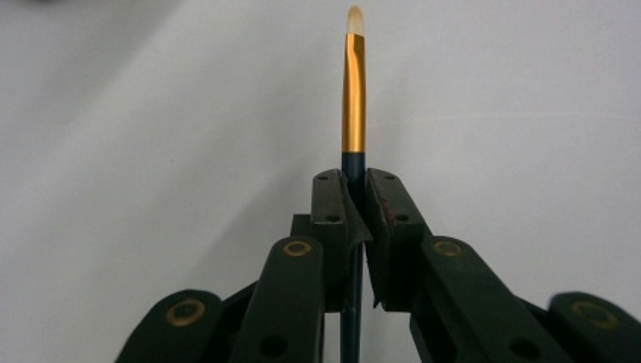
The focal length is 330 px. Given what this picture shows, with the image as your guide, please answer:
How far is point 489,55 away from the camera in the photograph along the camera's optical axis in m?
0.142

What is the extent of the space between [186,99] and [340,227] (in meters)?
0.097

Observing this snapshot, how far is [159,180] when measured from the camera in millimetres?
134

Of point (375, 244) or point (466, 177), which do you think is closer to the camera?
point (375, 244)

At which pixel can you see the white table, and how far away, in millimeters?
[151,114], 136 millimeters

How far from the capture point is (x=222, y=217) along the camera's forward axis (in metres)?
0.133

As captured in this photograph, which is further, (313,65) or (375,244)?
(313,65)

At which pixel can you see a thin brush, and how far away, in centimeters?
(353, 97), 9.6 centimeters

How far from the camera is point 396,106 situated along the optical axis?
139 mm

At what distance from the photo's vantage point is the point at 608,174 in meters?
0.140

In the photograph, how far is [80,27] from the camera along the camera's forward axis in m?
0.138

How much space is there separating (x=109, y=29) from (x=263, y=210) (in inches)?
4.01

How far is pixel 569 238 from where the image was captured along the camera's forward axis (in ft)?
0.451

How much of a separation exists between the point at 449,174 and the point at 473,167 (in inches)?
0.43

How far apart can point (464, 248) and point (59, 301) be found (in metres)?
0.150

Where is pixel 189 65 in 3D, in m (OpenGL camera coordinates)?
(-0.055, 0.049, -0.138)

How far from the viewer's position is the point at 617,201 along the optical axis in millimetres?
139

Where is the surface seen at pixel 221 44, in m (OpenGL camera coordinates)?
(-0.042, 0.059, -0.139)
